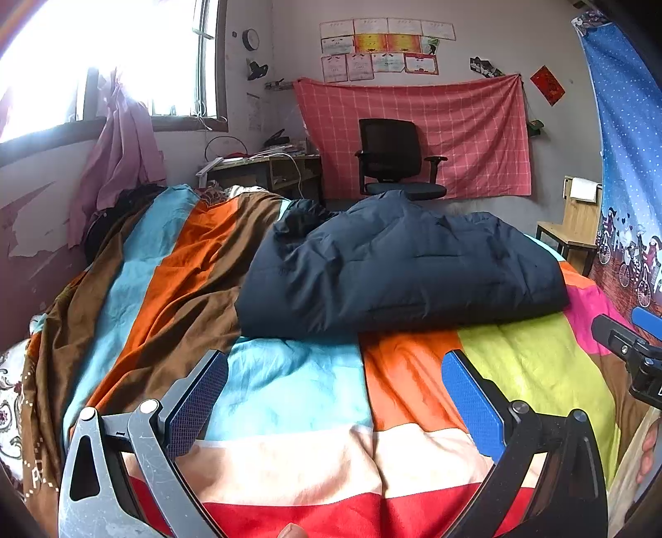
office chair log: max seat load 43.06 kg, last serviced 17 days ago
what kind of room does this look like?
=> it looks like a bedroom with a desk area at the back.
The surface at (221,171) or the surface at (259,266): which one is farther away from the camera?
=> surface at (221,171)
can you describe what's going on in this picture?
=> a dark puffy garment is lying folded on a bed with a colorful striped cover, and black gripper jaws with blue pads reach in from the bottom. behind the bed there's a black office chair, a cluttered desk and a reddish checked cloth hung on the wall. a bright window is on the left and a blue printed curtain hangs on the right.
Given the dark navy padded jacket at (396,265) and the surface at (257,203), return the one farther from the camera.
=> surface at (257,203)
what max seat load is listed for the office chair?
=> 43.06 kg
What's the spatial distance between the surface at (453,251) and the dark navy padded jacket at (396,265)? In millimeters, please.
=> 82
